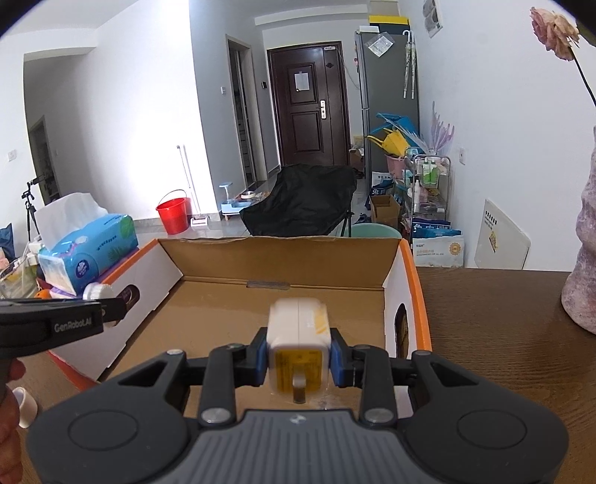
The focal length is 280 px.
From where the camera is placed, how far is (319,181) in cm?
144.0

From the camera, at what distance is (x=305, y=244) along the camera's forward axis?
30.8cm

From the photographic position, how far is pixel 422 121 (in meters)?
2.06

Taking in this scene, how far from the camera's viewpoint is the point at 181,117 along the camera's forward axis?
6.991 ft

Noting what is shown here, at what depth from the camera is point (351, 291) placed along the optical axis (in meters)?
0.32

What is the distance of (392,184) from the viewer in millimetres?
2260

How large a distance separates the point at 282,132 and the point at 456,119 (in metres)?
3.34

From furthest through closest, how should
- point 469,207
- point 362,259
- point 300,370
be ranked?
point 469,207, point 362,259, point 300,370

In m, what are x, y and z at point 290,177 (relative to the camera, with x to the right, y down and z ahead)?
(-0.052, -0.518, 1.519)

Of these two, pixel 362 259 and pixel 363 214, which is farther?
pixel 363 214

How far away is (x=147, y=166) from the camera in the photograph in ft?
8.06

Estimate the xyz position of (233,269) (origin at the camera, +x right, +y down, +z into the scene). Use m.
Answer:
(-0.085, 0.001, 0.350)

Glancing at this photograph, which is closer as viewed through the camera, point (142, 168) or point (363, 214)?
point (363, 214)

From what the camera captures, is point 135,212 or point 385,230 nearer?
point 385,230

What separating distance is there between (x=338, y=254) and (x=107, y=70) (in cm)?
341.4

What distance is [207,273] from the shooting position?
0.36 metres

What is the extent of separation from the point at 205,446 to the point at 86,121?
3.84m

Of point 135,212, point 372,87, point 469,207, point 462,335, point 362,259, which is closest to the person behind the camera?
point 462,335

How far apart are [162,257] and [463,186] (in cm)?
152.9

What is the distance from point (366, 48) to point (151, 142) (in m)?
2.28

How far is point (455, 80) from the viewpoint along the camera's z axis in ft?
3.76

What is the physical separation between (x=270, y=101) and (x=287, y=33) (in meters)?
1.23

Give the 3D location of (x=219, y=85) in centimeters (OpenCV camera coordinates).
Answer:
(-84.1, -193.7, 237.8)
